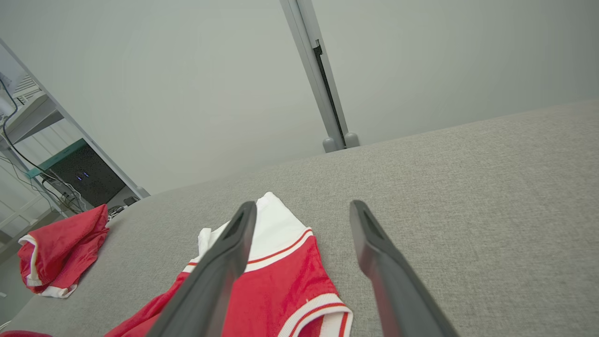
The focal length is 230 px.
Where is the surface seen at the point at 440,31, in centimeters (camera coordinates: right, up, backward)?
(31.1, 29.8, -48.7)

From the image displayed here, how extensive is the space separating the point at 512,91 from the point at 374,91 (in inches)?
12.46

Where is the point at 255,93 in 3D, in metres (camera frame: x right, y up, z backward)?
(-0.124, 0.217, -0.673)

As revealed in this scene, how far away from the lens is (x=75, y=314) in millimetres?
295

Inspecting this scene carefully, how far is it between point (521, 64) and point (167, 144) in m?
1.064

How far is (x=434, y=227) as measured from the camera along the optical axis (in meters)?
0.200

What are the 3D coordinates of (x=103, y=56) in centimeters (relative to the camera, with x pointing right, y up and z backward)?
(-60.4, 34.8, -69.0)

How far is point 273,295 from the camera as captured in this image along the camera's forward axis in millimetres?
193

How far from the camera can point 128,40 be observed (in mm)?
646

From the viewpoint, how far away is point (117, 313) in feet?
0.856

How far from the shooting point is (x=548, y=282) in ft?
0.445

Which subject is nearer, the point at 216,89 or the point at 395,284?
the point at 395,284

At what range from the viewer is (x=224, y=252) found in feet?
0.249

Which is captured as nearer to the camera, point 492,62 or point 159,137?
point 492,62

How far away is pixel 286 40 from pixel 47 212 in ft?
8.448

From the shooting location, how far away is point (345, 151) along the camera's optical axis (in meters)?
0.391

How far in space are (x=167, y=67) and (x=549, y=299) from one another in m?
0.855

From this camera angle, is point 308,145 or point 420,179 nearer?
point 420,179

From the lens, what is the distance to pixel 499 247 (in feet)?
0.545

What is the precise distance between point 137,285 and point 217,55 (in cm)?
57.1

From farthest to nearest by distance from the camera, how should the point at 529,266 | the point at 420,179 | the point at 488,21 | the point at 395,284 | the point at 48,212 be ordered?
the point at 48,212
the point at 488,21
the point at 420,179
the point at 529,266
the point at 395,284

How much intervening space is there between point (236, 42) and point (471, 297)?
67.1cm

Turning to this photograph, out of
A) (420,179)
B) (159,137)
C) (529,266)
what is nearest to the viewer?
(529,266)
